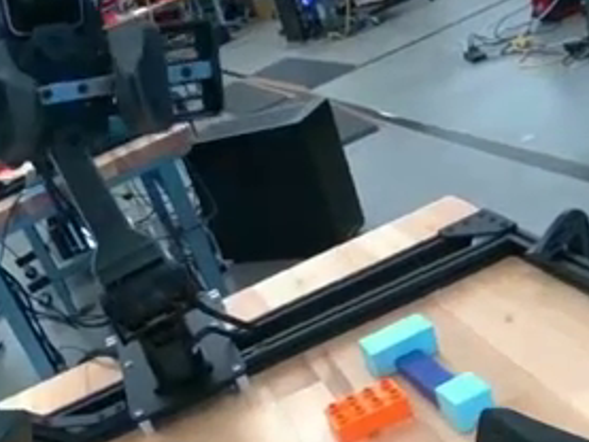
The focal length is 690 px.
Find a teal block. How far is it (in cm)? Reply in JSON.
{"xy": [464, 396], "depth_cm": 51.5}
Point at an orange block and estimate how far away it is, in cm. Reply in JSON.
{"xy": [368, 411], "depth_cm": 56.2}
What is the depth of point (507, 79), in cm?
378.8
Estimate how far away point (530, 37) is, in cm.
420.8
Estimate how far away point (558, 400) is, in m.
0.514
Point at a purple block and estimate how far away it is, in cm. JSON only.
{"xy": [422, 370], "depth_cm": 58.3}
